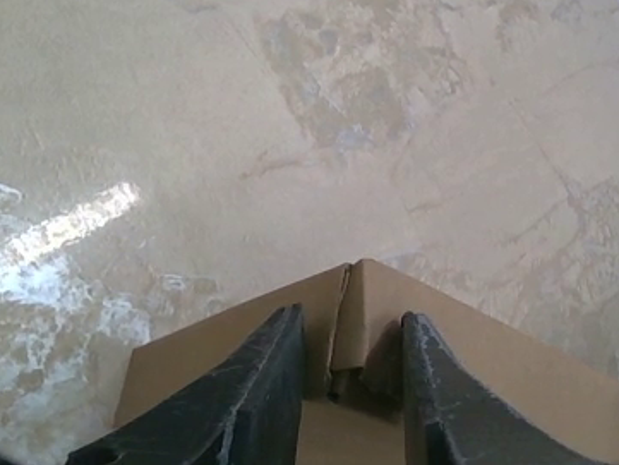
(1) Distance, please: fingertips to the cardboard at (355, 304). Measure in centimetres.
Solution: 0.6 centimetres
